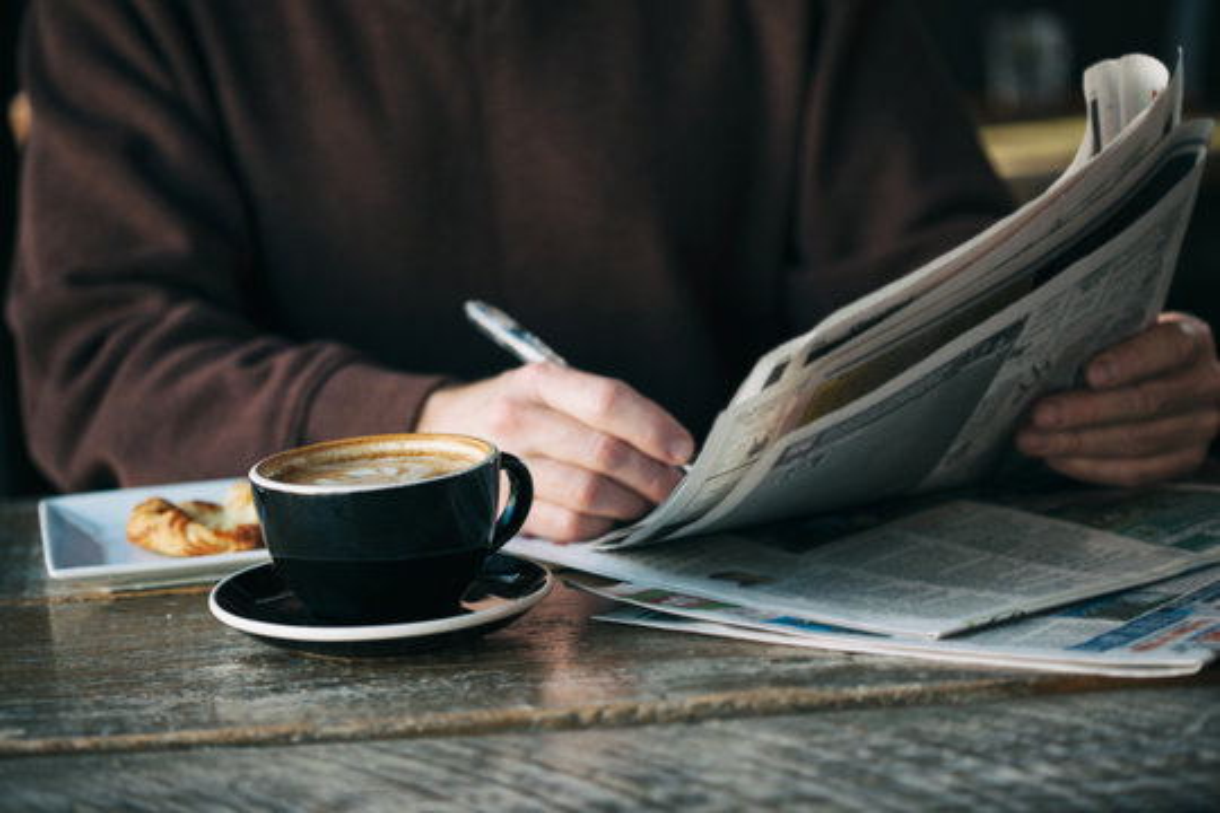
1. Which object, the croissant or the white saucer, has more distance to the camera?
The croissant is more distant.
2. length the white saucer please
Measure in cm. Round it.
Around 14 centimeters long.
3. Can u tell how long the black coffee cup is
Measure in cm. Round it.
11 centimeters, roughly.
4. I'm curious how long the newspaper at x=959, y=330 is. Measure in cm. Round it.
About 35 centimeters.
